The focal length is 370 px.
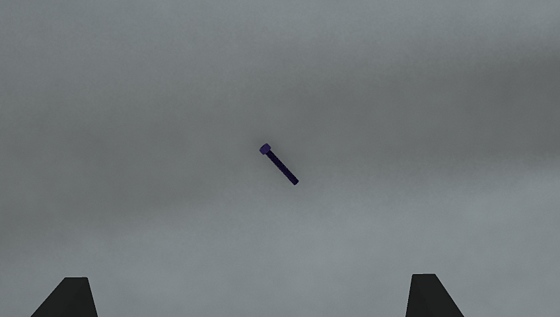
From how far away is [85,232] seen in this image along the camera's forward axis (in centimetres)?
22.7

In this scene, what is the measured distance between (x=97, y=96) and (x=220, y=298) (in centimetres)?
14.7

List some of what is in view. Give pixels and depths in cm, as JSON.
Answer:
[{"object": "bolt", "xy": [278, 163], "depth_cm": 20.7}]

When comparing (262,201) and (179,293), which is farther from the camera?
(179,293)

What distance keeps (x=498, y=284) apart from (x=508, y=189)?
69 mm

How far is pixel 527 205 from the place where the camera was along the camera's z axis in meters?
0.22

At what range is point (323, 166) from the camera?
0.700ft

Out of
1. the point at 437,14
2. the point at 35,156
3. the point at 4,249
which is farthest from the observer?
the point at 4,249

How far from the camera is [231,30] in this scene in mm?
188

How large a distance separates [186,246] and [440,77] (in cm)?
17.7

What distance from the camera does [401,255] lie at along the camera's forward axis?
0.23 metres

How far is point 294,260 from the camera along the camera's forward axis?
235mm

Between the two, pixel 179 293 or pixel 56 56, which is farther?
pixel 179 293

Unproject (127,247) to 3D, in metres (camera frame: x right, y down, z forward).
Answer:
(-0.095, 0.056, 0.231)

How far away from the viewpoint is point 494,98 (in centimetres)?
20.1

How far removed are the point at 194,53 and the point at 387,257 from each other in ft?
0.55

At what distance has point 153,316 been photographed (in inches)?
9.80

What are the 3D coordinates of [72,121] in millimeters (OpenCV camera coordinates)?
(-114, -20, 203)
